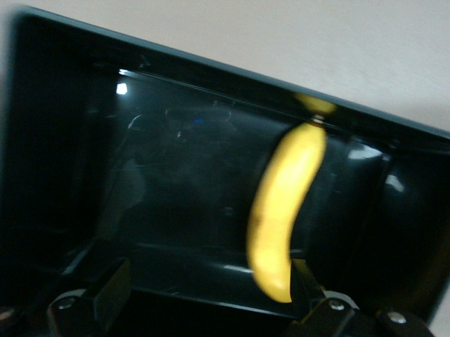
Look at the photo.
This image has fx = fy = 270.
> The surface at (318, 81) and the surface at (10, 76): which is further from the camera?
The surface at (318, 81)
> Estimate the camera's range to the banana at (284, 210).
0.240 m
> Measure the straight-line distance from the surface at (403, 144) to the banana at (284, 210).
0.130 m
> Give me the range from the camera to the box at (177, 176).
0.266 m
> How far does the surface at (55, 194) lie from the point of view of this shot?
0.231 m
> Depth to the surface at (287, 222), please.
0.245 m
